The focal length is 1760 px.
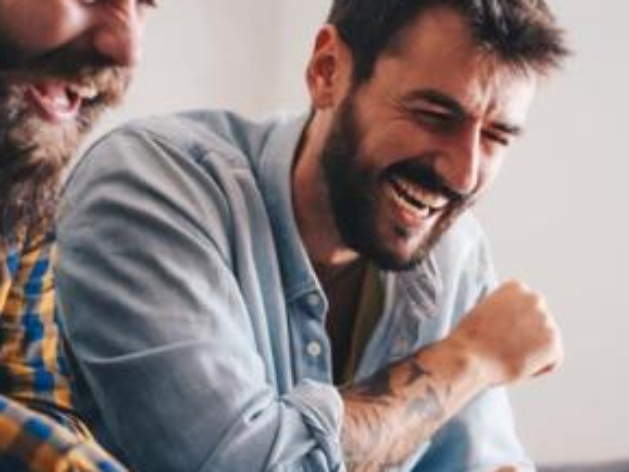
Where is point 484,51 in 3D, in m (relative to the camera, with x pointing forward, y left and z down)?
(1.84, -0.18, -0.19)

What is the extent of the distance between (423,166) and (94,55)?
52cm

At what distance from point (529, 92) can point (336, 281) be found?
11.5 inches

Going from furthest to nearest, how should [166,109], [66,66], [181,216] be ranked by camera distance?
1. [166,109]
2. [181,216]
3. [66,66]

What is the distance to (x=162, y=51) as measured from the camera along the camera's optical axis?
11.2 ft

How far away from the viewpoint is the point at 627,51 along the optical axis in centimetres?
351

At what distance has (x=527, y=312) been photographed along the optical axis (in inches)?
69.9

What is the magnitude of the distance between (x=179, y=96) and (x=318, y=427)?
194cm

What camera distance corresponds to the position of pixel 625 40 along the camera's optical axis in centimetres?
351

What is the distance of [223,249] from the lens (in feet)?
5.68

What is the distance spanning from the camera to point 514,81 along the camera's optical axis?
186 centimetres

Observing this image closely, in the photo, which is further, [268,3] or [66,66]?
[268,3]

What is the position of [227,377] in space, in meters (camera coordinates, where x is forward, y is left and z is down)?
(1.60, 0.08, 0.13)

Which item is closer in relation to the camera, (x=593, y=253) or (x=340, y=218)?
(x=340, y=218)

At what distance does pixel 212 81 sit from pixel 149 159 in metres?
1.86

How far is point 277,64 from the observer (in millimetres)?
3888

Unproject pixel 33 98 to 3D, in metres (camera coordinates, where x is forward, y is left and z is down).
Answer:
(1.43, 0.22, -0.11)

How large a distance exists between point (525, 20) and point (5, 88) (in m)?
0.65

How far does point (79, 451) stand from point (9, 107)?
472mm

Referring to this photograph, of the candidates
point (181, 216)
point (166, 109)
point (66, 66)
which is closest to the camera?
point (66, 66)

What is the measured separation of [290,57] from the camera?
12.8ft

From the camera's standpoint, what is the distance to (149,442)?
1.61m
